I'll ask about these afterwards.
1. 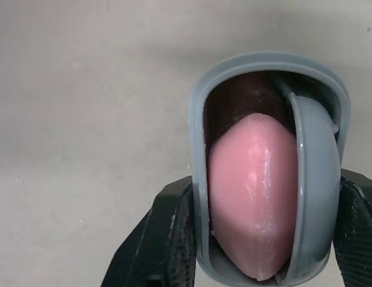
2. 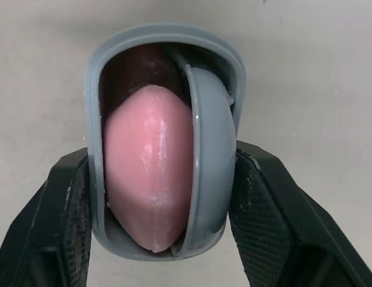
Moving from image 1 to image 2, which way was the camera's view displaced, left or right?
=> Right
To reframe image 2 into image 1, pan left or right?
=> Left
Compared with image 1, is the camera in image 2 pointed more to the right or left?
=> Right
